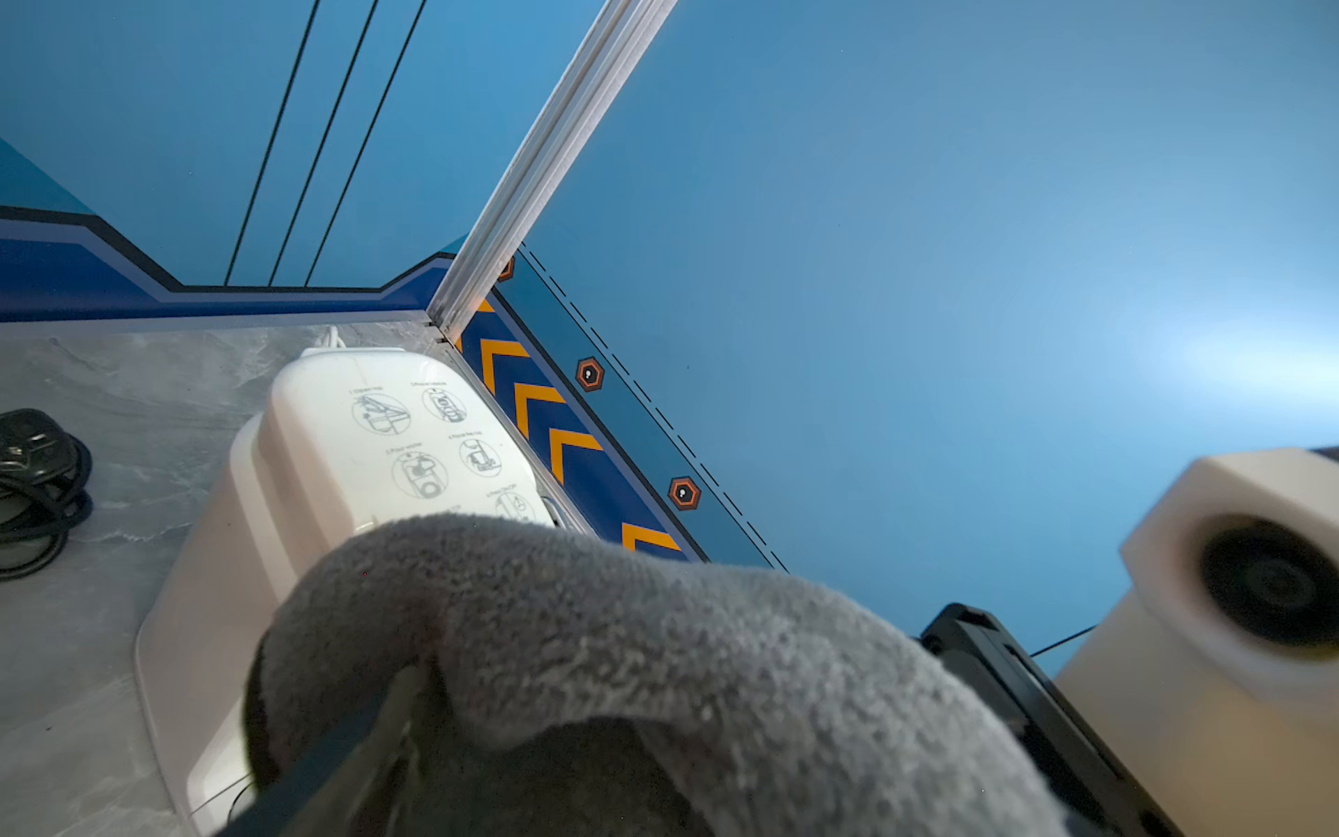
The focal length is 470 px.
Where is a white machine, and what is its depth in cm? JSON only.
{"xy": [374, 440], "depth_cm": 20.5}
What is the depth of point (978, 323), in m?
0.46
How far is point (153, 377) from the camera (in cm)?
37.2
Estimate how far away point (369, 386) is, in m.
0.22
